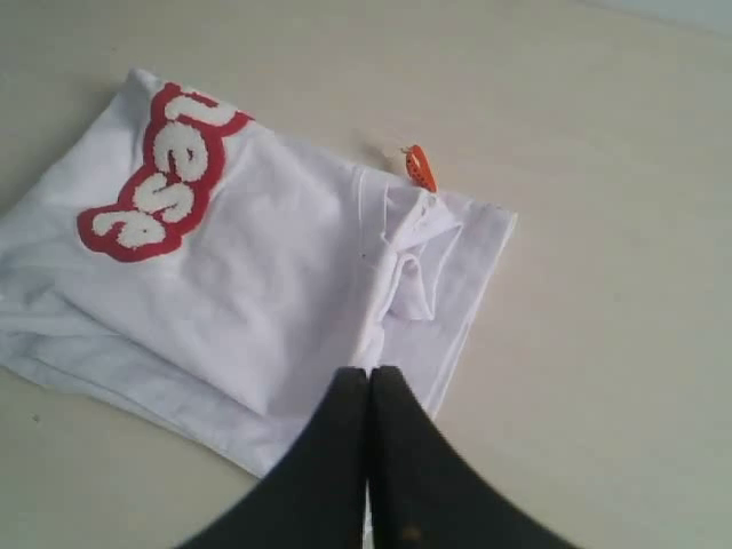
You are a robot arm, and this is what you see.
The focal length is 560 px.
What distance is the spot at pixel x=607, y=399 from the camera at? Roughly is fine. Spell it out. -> Three hundred twenty-four millimetres.
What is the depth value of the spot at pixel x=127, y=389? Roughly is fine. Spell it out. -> Three hundred thirty-five millimetres.
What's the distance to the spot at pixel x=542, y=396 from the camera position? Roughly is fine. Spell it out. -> Three hundred twenty-six millimetres.
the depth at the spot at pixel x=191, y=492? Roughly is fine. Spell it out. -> Three hundred eleven millimetres.
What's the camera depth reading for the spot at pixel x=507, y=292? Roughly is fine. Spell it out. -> Three hundred sixty-two millimetres.
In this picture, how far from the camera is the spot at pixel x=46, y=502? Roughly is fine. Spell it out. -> Three hundred thirteen millimetres.
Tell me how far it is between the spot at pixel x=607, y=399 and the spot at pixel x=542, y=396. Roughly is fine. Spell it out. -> Thirty-six millimetres.
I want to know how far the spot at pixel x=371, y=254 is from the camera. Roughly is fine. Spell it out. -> Three hundred twenty-two millimetres.
